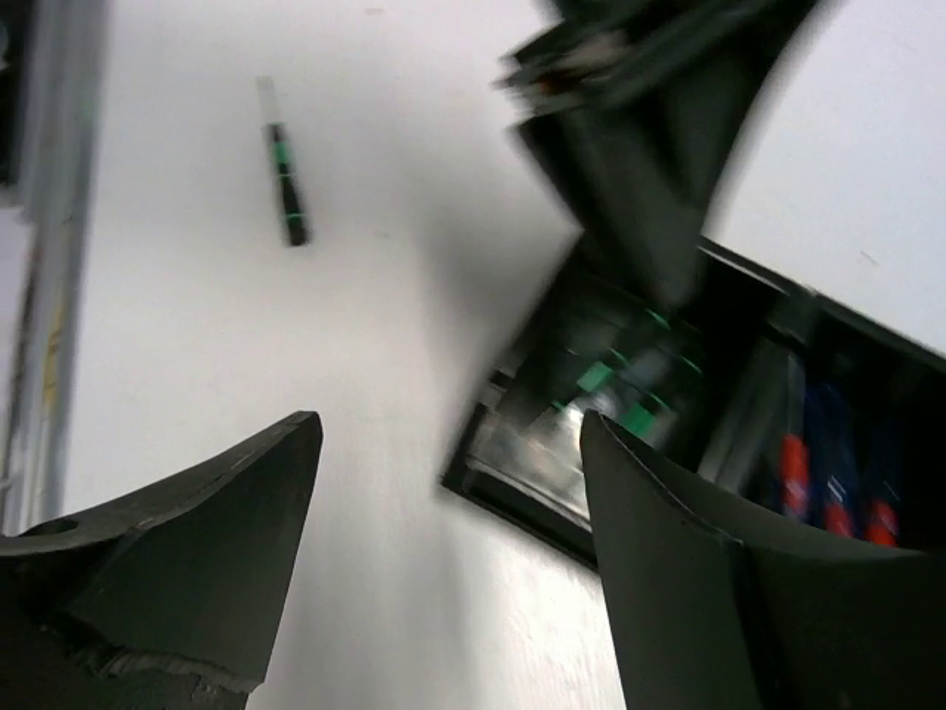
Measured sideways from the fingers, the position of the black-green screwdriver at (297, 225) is 0.113 metres left.
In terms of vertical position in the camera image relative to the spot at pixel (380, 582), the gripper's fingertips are further up.
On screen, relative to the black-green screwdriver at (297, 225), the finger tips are lower.
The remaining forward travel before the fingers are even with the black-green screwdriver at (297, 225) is 0.235 metres.
